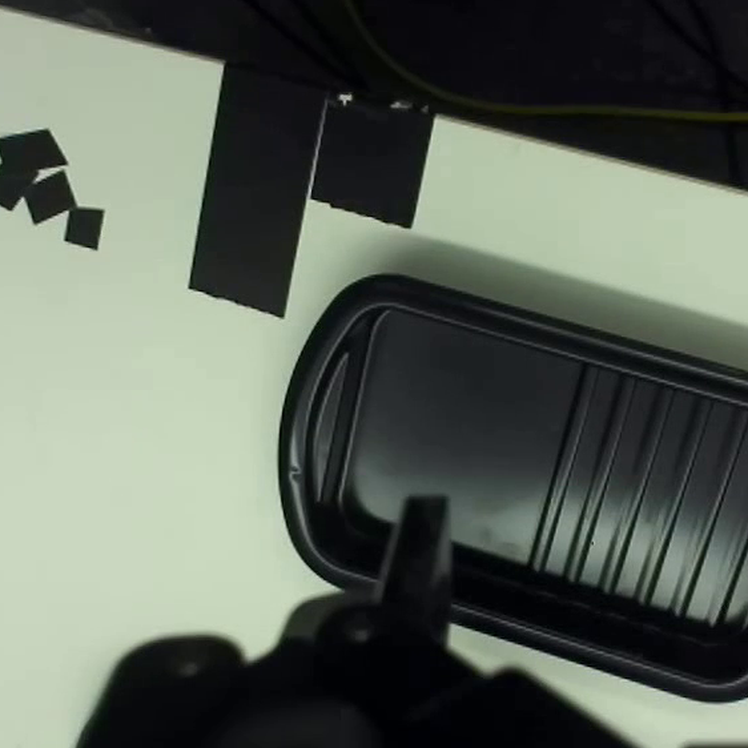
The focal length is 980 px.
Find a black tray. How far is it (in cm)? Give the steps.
Pixel: (642, 471)
Opposite edges: (521, 642), (607, 336)
Size in the image = √((607 - 521)² + (642 - 336)²) = 318 px
Actual size ≈ 14.8 cm
Depth = focal length × actual size / size in the image = 980 × 14.8 / 318 = 45.6 cm
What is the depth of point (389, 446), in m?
0.467
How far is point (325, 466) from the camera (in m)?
0.463
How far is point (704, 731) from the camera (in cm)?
48.2
